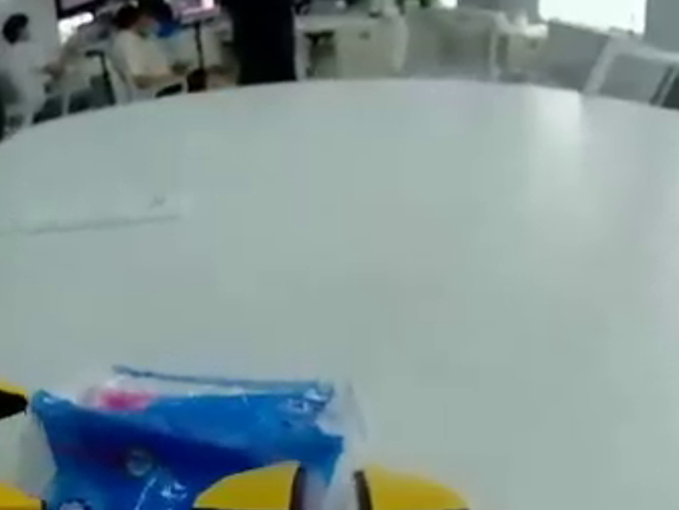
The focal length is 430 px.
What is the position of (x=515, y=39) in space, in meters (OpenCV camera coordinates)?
(1.045, -1.290, 2.185)

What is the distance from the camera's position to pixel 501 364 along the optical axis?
0.213 m

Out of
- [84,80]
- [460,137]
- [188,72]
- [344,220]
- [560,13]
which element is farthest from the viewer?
[560,13]

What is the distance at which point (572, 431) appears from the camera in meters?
0.172

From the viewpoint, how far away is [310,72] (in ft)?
9.538

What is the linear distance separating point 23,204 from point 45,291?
25.9cm

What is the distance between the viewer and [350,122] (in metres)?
0.592

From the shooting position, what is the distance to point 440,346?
0.745ft

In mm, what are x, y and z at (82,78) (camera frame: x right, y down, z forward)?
(-2042, -1458, 2813)

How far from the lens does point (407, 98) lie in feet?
2.362

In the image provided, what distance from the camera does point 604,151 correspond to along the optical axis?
50.3cm

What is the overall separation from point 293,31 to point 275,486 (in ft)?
8.879

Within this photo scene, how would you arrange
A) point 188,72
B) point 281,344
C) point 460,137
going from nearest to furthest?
point 281,344 < point 460,137 < point 188,72

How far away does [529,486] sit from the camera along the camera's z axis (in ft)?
0.498

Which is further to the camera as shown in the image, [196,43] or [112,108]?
[196,43]

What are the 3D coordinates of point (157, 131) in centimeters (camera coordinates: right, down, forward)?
(-29.8, -20.9, 64.9)

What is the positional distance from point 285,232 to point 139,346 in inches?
5.79

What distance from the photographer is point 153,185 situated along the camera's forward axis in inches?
17.47

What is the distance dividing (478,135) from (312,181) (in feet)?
0.838

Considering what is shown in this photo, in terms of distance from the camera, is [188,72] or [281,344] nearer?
[281,344]

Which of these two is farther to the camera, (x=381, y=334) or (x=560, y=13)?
(x=560, y=13)

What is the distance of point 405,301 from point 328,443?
13.5cm

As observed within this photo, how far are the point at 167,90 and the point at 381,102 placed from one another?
2077 mm
